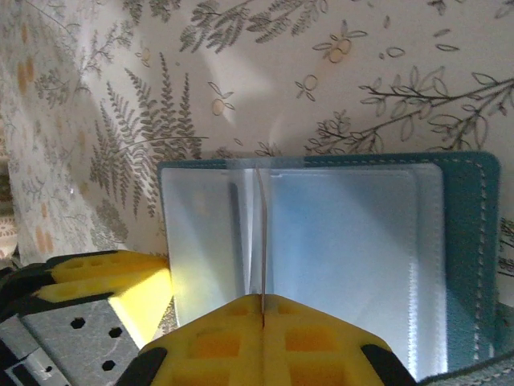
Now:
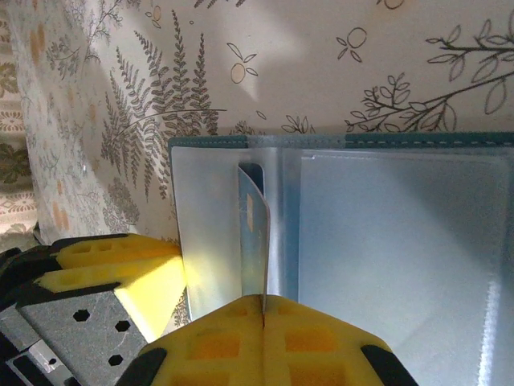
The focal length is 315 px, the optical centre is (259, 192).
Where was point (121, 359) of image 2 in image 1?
[113, 364]
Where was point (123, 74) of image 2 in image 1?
[113, 105]
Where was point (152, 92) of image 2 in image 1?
[141, 121]
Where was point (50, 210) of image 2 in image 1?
[32, 234]
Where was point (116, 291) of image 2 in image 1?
[110, 299]
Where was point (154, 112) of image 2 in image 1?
[143, 139]
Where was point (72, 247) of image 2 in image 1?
[65, 263]
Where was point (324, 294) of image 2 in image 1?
[293, 289]
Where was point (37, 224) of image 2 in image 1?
[16, 250]
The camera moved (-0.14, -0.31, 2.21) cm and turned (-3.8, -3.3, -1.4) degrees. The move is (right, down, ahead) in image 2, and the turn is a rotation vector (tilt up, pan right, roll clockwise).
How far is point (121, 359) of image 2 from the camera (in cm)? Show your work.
Match in image 1: (113, 364)
Lens distortion: small
Corrected for the turn = (113, 364) rotated by (3.8, 3.3, 1.4) degrees = (135, 331)
Parallax in y = 331 - 359 = -28 px
Pixels from centre = 331 - 192 = 139 px
Depth = (focal length × move down - pixels from centre × move ahead) / parallax = (315 × (-0.31) - 139 × 2.21) / (-28) = (-97.65 - 307.19) / (-28) = -404.84 / (-28) = 14.5 cm
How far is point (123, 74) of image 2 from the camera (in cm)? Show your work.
Match in image 1: (113, 105)
Lens distortion: small
Corrected for the turn = (113, 105) rotated by (3.8, 3.3, 1.4) degrees = (134, 81)
Parallax in x = 134 - 123 = 11 px
Pixels from centre = 134 - 259 = -125 px
Depth = (focal length × move right - pixels from centre × move ahead) / parallax = (315 × (-0.14) - (-125) × 2.21) / 11 = (-44.1 - (-276.25)) / 11 = 232.15 / 11 = 21.1 cm
